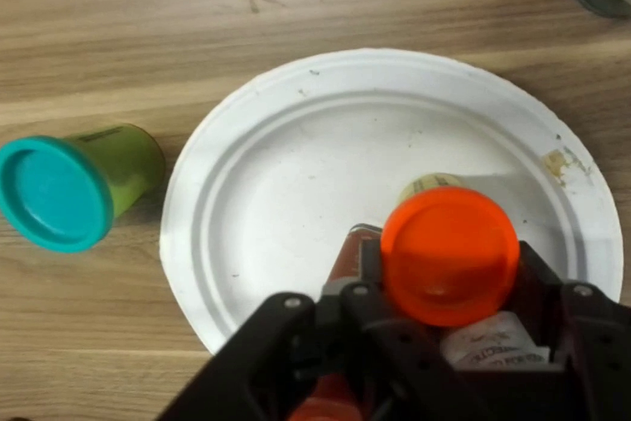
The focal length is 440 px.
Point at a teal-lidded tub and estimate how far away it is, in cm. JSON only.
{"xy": [56, 193], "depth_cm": 18.6}
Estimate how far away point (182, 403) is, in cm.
8.4
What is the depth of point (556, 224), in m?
0.20
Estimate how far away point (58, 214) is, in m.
0.19
